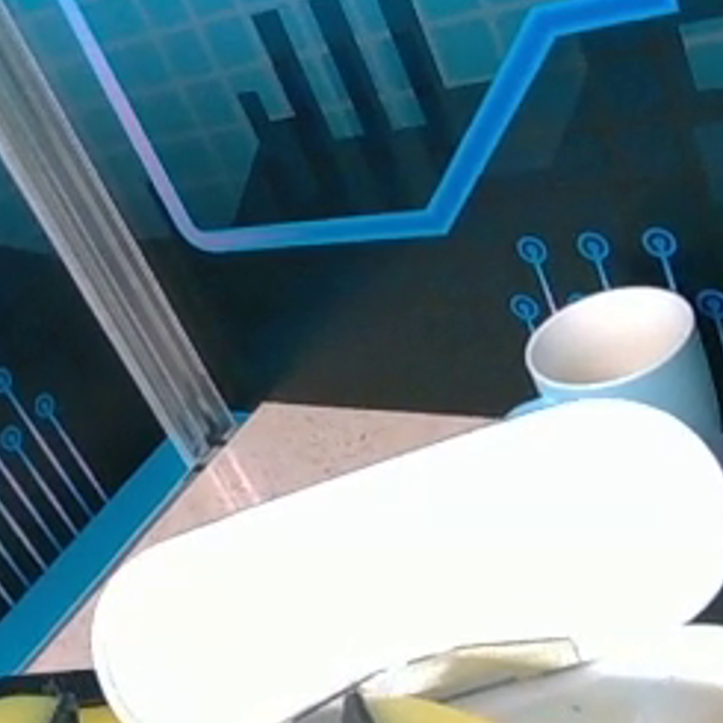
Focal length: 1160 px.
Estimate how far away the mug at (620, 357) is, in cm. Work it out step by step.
Real span: about 8.8 cm
Opposite edges: (530, 341), (710, 373)
Apparent span = sqrt((710 - 530)^2 + (373 - 341)^2) = 183 px
Depth = focal length * real span / apparent span = 1160 * 8.8 / 183 = 55.8 cm
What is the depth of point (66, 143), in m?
0.84
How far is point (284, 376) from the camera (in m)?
0.87
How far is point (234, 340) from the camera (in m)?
0.88
